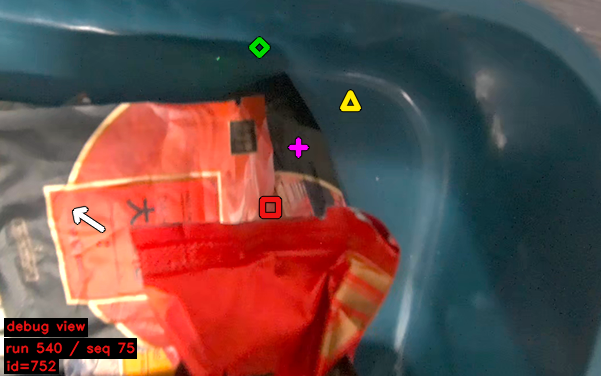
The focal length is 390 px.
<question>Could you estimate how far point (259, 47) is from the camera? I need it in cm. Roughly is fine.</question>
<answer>13 cm</answer>
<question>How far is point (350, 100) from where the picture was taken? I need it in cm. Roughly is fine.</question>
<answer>14 cm</answer>
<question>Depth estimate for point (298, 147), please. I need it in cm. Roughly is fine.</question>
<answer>12 cm</answer>
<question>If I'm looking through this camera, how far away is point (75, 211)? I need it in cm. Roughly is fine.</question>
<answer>11 cm</answer>
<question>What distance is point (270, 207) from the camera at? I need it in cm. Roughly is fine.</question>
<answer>12 cm</answer>
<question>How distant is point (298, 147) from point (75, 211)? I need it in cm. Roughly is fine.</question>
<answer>7 cm</answer>
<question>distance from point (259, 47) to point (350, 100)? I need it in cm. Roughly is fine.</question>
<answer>4 cm</answer>
